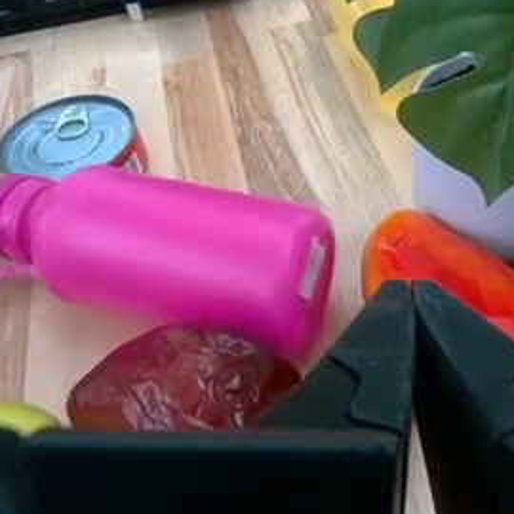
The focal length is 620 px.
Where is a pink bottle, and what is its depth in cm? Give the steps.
Pixel: (153, 246)
Endpoints: (134, 312), (168, 179)
Size in the image = √((168 - 134)² + (312 - 179)²) = 137 px
Actual size ≈ 6.5 cm
Depth = focal length × actual size / size in the image = 620 × 6.5 / 137 = 29.4 cm
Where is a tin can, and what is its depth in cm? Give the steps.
Pixel: (77, 136)
Endpoints: (1, 141), (138, 132)
Size in the image = √((138 - 1)² + (141 - 132)²) = 137 px
Actual size ≈ 8.8 cm
Depth = focal length × actual size / size in the image = 620 × 8.8 / 137 = 39.8 cm
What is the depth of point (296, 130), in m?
0.429
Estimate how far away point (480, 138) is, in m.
0.204
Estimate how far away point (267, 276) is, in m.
0.266
